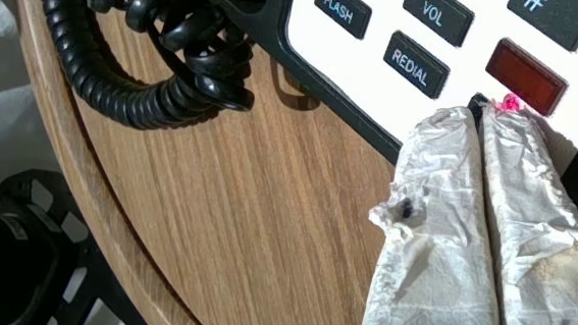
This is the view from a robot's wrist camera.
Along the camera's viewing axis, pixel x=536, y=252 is eighty-five millimetres out.
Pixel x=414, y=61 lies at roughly one hundred thirty-one millimetres from the camera.
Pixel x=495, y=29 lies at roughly one hundred sixteen millimetres from the camera.
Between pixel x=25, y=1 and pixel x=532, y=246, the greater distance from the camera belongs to pixel x=25, y=1.
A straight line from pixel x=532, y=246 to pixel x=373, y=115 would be sixty-six millimetres long.
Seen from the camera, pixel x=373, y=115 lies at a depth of one hundred forty-seven millimetres.
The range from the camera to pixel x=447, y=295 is eighty-two millimetres.
